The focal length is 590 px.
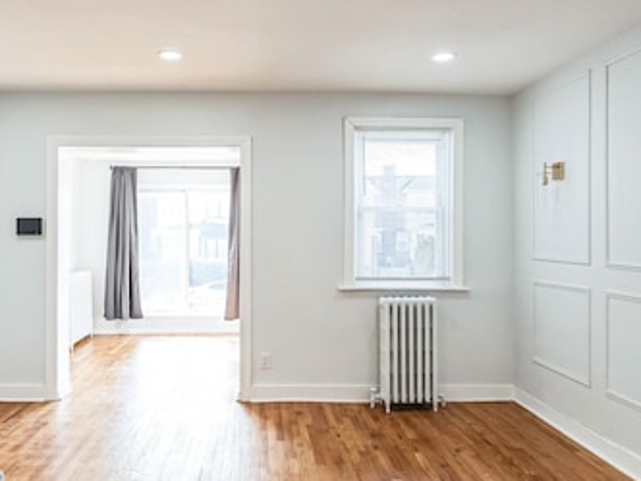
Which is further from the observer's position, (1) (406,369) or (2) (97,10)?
(1) (406,369)

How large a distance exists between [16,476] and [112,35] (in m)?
2.49

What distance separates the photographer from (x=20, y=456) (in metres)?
3.33

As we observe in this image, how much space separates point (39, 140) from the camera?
14.6 ft

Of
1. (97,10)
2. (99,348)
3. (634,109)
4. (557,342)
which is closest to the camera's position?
(97,10)

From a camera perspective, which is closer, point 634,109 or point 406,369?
point 634,109

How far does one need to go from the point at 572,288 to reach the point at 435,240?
3.91 ft

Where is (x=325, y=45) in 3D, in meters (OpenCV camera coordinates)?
(0.02, -1.15, 3.49)

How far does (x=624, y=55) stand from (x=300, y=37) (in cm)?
183

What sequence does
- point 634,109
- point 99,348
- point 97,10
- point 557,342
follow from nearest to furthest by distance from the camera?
point 97,10
point 634,109
point 557,342
point 99,348

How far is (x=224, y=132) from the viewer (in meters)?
4.60

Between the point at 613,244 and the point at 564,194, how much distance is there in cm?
60

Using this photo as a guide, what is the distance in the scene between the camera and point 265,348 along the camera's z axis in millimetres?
4659

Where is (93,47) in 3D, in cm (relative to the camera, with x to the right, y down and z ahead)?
(-136, -115, 339)

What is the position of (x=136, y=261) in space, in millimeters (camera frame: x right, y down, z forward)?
(-2374, 270, 7344)

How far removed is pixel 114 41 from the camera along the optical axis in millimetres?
3298

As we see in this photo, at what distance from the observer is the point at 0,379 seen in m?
4.43

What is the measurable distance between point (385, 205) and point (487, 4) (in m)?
2.15

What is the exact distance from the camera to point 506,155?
491 cm

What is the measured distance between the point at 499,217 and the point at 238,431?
2.66 m

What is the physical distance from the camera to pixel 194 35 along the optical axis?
128 inches

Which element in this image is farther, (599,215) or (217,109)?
(217,109)

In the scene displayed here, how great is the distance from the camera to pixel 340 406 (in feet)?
15.1
